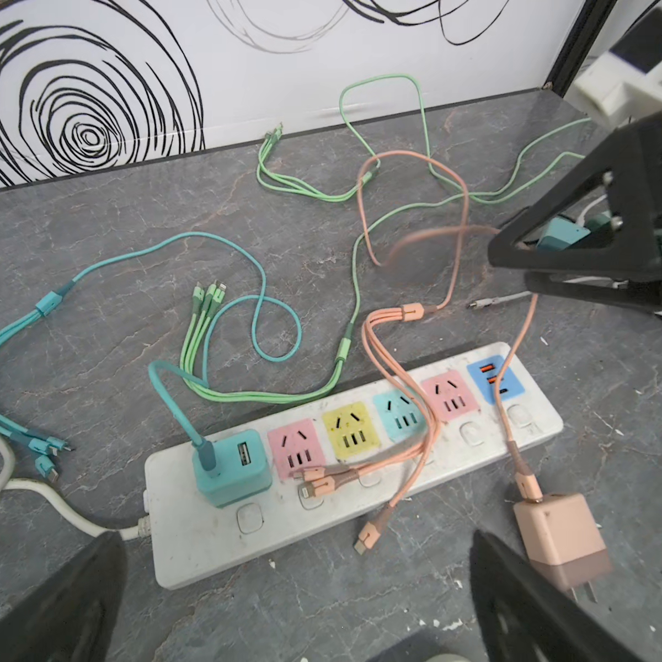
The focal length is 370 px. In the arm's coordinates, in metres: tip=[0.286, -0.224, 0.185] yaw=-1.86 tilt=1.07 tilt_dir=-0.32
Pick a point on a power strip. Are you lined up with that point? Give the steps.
Power strip: at (203, 539)
Spot straight below the gripper: (281, 586)
Offset right in the image ≈ -0.049 m
Offset up in the image ≈ 0.022 m
Image right, in the arm's axes = (cos(yaw), sin(yaw)) = (cos(-1.86), sin(-1.86)) = (-0.285, -0.958)
Image up, in the arm's axes = (-sin(yaw), cos(yaw)) = (0.958, -0.285)
Move = offset right * image right + offset up * image up = -0.049 * (-0.285, -0.958) + 0.022 * (0.958, -0.285) = (0.035, 0.041) m
Goal = tip + move = (0.286, -0.224) + (0.035, 0.041) = (0.321, -0.183) m
Distance to move = sqrt(0.035^2 + 0.041^2) = 0.054 m
Lined up (within 0.02 m)? 0.054 >= 0.02, so no
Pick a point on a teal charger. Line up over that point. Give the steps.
Teal charger: at (240, 476)
Spot straight below the gripper: (281, 586)
Offset right in the image ≈ -0.025 m
Offset up in the image ≈ 0.045 m
Image right, in the arm's axes = (cos(yaw), sin(yaw)) = (cos(-1.86), sin(-1.86)) = (-0.285, -0.958)
Image up, in the arm's axes = (-sin(yaw), cos(yaw)) = (0.958, -0.285)
Move = offset right * image right + offset up * image up = -0.025 * (-0.285, -0.958) + 0.045 * (0.958, -0.285) = (0.050, 0.011) m
Goal = tip + move = (0.286, -0.224) + (0.050, 0.011) = (0.336, -0.213) m
Distance to move = sqrt(0.050^2 + 0.011^2) = 0.051 m
Already lined up (within 0.02 m)? 0.051 >= 0.02, so no
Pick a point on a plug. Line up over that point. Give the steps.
Plug: at (567, 555)
Spot straight below the gripper: (281, 586)
Offset right in the image ≈ 0.179 m
Offset up in the image ≈ 0.012 m
Image right, in the arm's axes = (cos(yaw), sin(yaw)) = (cos(-1.86), sin(-1.86)) = (-0.285, -0.958)
Image up, in the arm's axes = (-sin(yaw), cos(yaw)) = (0.958, -0.285)
Move = offset right * image right + offset up * image up = 0.179 * (-0.285, -0.958) + 0.012 * (0.958, -0.285) = (-0.040, -0.175) m
Goal = tip + move = (0.286, -0.224) + (-0.040, -0.175) = (0.246, -0.399) m
Distance to move = sqrt((-0.040)^2 + (-0.175)^2) = 0.180 m
Already lined up (within 0.02 m)? 0.180 >= 0.02, so no
